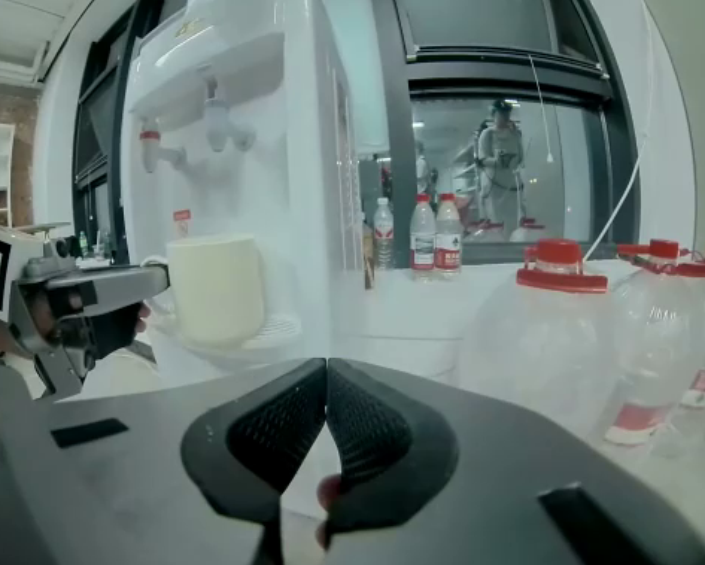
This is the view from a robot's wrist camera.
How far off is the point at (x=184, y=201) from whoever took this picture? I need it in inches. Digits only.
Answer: 8.7
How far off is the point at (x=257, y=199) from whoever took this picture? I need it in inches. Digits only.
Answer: 8.2
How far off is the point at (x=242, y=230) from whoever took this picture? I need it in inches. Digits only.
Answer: 8.7
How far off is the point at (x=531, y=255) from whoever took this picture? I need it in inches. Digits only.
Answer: 15.3
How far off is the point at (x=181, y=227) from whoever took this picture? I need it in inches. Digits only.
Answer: 9.1
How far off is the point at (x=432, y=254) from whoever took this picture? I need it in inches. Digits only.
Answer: 22.3
